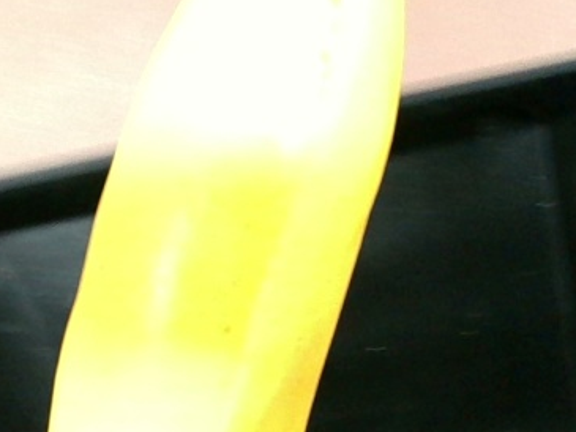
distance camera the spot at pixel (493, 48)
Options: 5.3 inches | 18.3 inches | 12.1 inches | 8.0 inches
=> 12.1 inches
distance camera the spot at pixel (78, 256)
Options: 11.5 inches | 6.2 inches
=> 11.5 inches
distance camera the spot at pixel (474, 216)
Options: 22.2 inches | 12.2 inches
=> 12.2 inches
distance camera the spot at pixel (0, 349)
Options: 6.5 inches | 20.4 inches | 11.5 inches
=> 11.5 inches
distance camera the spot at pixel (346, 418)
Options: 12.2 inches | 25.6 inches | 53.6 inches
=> 12.2 inches
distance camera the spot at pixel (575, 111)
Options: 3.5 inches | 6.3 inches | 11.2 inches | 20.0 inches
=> 11.2 inches
